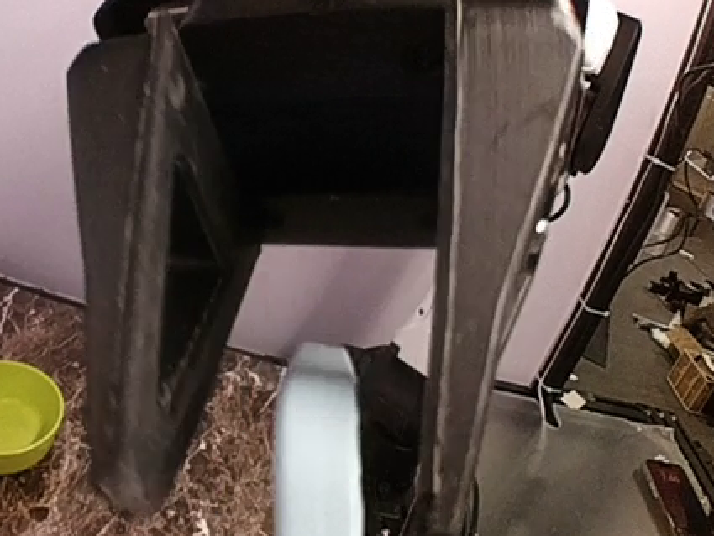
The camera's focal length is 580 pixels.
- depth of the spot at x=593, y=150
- It's roughly 391 mm from the lens.
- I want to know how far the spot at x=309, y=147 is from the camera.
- The camera is 116 mm from the spot at x=309, y=147.
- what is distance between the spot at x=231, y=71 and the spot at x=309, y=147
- About 23 mm apart.
